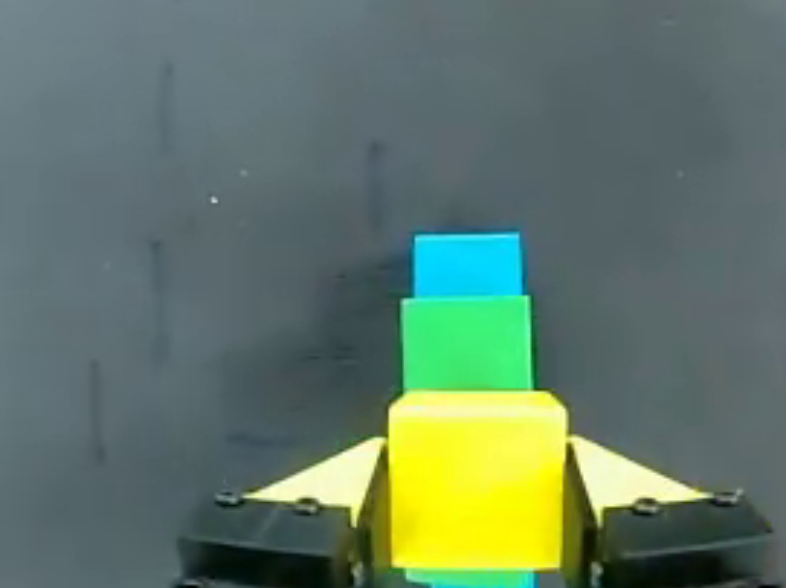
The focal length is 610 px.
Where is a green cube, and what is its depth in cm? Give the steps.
Location: (462, 346)
Opposite edges: (404, 343), (529, 343)
Apparent size = 529 - 404 = 125 px
Actual size ≈ 2.9 cm
Depth = focal length · actual size / apparent size = 610 · 2.9 / 125 = 14.2 cm
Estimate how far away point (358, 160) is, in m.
0.21
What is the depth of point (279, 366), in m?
0.20
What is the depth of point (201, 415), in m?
0.20
